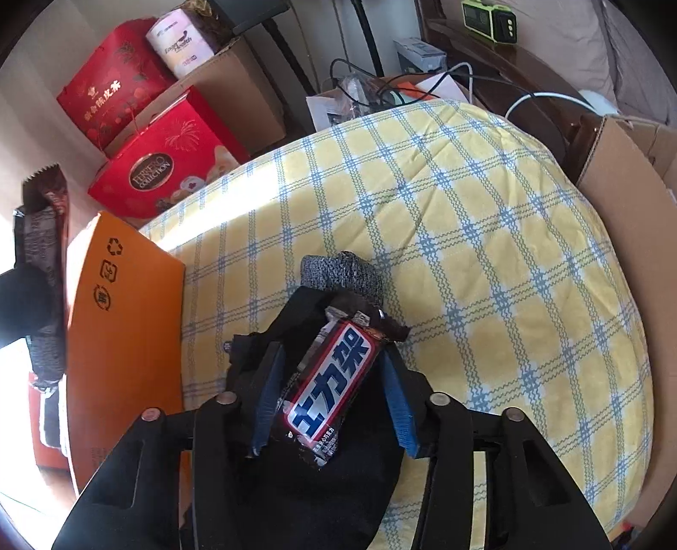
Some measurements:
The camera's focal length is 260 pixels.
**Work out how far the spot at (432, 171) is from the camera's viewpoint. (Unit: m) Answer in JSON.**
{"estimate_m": 0.169}

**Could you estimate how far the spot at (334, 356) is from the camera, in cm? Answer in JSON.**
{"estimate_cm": 10.8}

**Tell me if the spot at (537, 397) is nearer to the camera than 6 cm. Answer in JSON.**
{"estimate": false}

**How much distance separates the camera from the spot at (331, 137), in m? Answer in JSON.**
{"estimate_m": 0.213}

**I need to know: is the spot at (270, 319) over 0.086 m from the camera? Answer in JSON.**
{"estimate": true}

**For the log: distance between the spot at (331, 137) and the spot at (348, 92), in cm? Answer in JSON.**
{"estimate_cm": 32.8}

